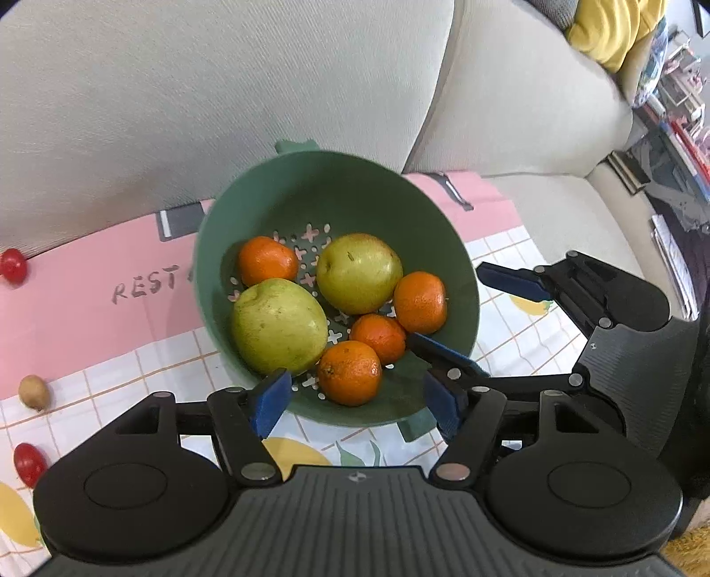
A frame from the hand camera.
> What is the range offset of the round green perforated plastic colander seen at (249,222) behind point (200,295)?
7.5 centimetres
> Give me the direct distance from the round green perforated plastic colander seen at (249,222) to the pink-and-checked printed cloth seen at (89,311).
15.2 centimetres
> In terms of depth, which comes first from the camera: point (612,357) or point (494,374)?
point (612,357)
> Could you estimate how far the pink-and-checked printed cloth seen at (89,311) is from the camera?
19.8 centimetres
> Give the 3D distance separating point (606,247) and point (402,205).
59.4 centimetres
